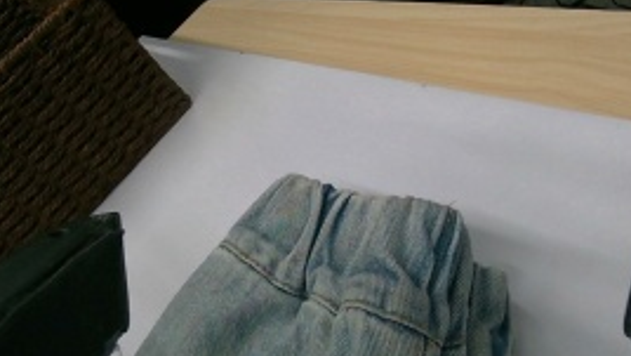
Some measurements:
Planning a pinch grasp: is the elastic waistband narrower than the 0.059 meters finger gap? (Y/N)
Y
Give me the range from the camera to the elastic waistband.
0.177 meters
